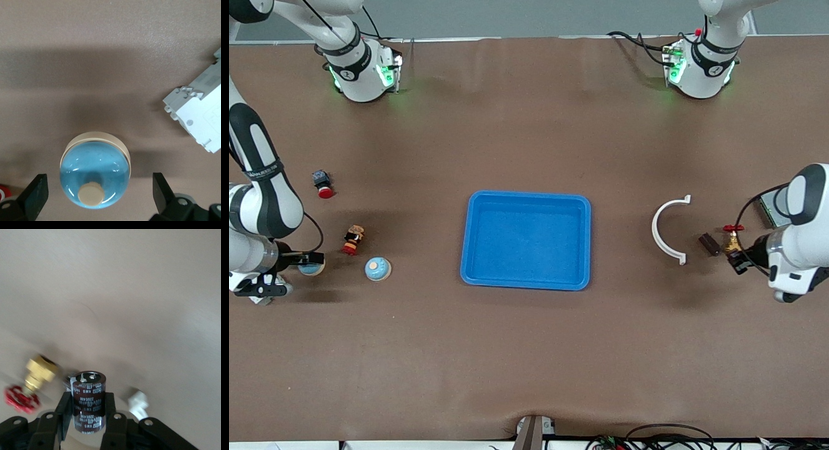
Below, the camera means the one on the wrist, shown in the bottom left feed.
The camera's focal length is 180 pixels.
Could you work out the distance between the surface at (23, 276) and the surface at (142, 358) in m?
About 0.189 m.
In this picture, how far from the camera is the surface at (52, 281) in m?
About 0.220 m.
Can you estimate how far the dark electrolytic capacitor at pixel (88, 388) is from the surface at (52, 281) in m?
About 0.149 m.
Is the camera more than 0.11 m away from the dark electrolytic capacitor at pixel (88, 388)? Write 1 for yes and 0 for no.
1
What's the distance to the surface at (23, 276) from the camera position in m?
About 0.218 m.
